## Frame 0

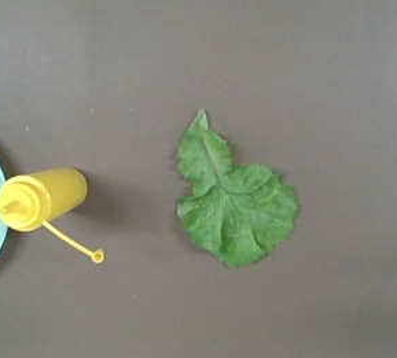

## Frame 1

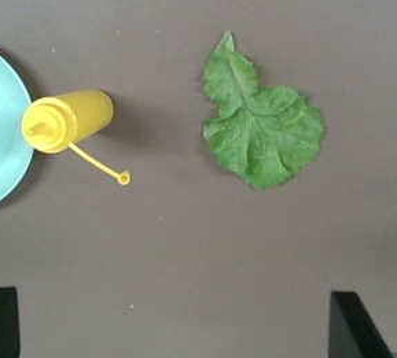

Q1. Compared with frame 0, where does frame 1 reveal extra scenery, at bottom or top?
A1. Bottom.

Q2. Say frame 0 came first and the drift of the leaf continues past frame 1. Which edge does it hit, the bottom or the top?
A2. The top.

